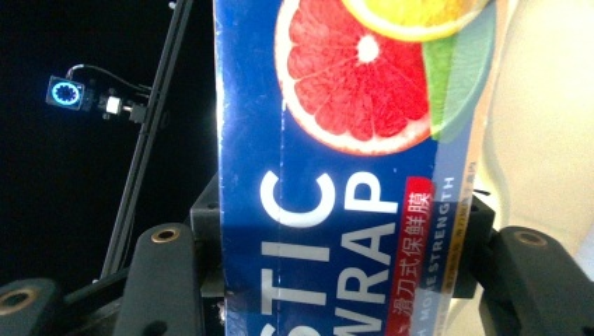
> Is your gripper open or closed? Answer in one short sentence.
It is open, with its jaws apart on either side of the item in front of it.
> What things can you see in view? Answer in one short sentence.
I can see a blue plastic wrap box with citrus fruit printed on it, my dark gripper jaws, a pale surface, and a small device with a glowing blue ring near a dark pole.
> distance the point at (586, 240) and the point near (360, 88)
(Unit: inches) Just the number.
11.7
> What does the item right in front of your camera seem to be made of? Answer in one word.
Cardboard
